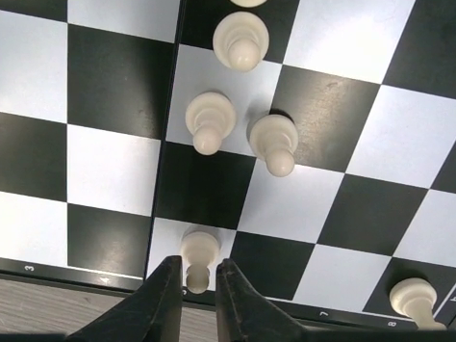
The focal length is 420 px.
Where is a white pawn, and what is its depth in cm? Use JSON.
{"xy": [273, 134], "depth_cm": 12.9}
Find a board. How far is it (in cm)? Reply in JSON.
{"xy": [438, 78], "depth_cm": 12.6}
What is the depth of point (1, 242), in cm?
16.7
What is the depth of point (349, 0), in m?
0.12
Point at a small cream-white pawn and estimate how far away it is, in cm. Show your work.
Position in the image: (412, 296)
Edges: (396, 312), (435, 301)
Size in the image = √((435 - 396)² + (312 - 301)²) = 41 px
Real size ≈ 1.5 cm
Distance from the camera = focal length × real size / size in the image = 420 × 1.5 / 41 = 15.4 cm
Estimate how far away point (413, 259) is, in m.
0.17
